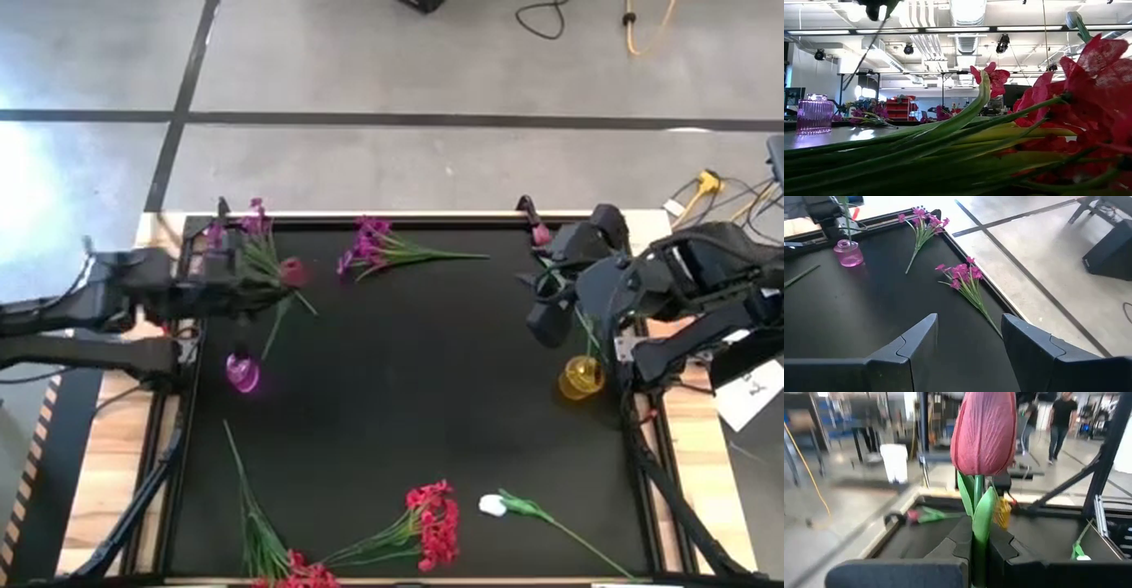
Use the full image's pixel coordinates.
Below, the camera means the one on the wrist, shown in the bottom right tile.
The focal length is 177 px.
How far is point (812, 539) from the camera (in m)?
1.866
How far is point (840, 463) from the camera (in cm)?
436.1
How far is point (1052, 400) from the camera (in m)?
0.349
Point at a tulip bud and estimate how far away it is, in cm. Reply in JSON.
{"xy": [985, 431], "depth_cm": 8.5}
